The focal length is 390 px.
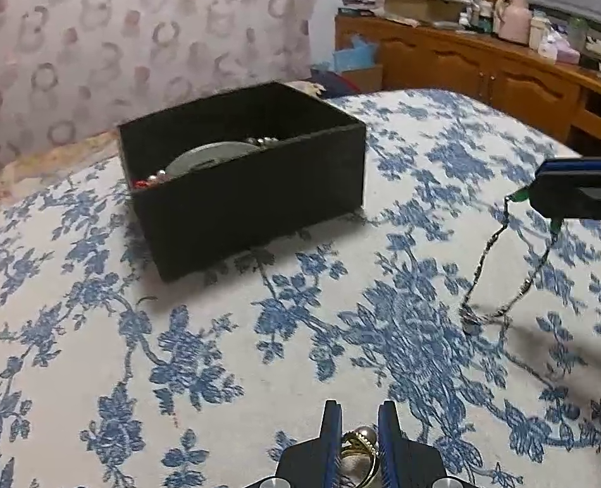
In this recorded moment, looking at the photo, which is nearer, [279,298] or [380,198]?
[279,298]

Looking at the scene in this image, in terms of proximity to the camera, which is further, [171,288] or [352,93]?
[352,93]

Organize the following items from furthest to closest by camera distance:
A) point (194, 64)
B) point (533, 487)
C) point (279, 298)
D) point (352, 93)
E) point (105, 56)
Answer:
point (194, 64), point (105, 56), point (352, 93), point (279, 298), point (533, 487)

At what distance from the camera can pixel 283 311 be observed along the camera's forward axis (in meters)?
0.179

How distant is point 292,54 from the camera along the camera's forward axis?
2052mm

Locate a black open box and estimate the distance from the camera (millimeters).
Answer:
(248, 171), 189 millimeters

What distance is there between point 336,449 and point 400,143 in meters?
0.283

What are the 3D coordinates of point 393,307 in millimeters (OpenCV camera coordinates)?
(43, 29, 176)

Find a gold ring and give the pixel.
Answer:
(359, 452)

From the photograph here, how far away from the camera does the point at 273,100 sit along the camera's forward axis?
29.8 centimetres

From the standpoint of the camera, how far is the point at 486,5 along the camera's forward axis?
58.63 inches

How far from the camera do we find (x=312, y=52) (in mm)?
2143

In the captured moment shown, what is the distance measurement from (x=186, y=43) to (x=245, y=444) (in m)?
2.109

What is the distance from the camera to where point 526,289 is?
17.8cm

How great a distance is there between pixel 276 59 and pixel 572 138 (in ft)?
5.165

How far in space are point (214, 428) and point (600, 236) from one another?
269 millimetres

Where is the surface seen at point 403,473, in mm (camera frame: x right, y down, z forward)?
(23, 52, 76)

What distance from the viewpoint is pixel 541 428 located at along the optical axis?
0.118 meters

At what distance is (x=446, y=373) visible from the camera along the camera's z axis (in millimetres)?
144

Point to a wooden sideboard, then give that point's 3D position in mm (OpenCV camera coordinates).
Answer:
(488, 64), at (688, -741, 1284)
